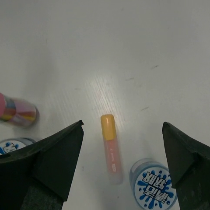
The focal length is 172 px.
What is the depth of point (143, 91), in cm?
32.7
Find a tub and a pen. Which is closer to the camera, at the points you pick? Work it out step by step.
Tub: pixel (154, 183), depth ≈ 23.4 cm
Pen: pixel (109, 147), depth ≈ 29.2 cm
Comparison: 23.4 < 29.2
Answer: tub
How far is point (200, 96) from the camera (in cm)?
33.4
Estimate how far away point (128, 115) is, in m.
0.317
